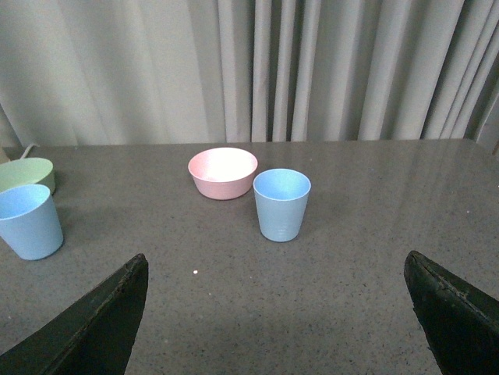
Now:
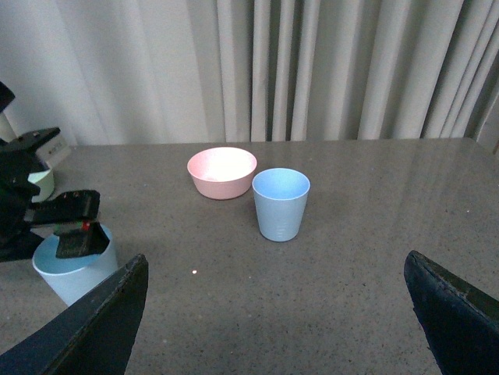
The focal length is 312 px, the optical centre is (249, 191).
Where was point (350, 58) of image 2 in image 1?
[351, 59]
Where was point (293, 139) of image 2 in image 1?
[294, 140]
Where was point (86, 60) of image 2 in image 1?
[87, 60]
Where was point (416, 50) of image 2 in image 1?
[417, 51]
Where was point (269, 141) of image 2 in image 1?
[269, 141]
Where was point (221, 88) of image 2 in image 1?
[221, 89]
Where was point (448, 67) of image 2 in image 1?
[448, 68]
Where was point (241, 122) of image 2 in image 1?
[241, 122]
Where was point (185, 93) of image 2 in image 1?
[185, 93]
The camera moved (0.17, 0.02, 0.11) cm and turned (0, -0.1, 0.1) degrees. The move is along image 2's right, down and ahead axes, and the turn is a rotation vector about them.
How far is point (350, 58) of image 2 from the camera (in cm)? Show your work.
In image 1: (351, 59)
Lens distortion: small
Without the rotation = (351, 59) rotated by (0, 0.1, -0.1) degrees = (351, 59)
Disparity in x = 351 − 350 = 1 px, too small to triangulate
Estimated depth ≈ 62.1 cm
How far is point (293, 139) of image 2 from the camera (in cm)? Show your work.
In image 1: (294, 140)
Lens distortion: small
Without the rotation = (294, 140) rotated by (0, 0.1, -0.1) degrees = (294, 140)
Disparity in x = 294 − 293 = 1 px, too small to triangulate
Estimated depth ≈ 72.8 cm
